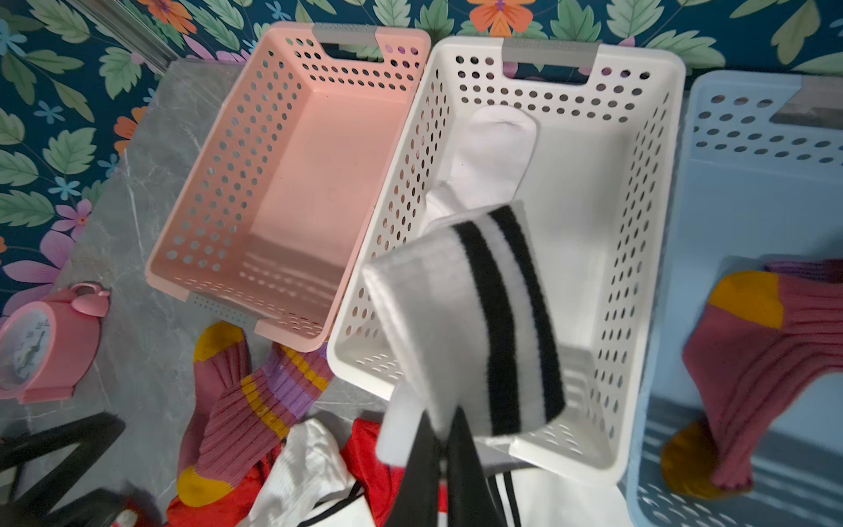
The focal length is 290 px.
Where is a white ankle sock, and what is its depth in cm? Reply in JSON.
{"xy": [496, 141], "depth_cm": 32.2}
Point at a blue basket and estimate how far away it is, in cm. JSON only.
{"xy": [756, 209], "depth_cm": 26.2}
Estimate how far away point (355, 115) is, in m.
0.38
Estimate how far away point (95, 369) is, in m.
0.37
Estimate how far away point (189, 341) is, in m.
0.35
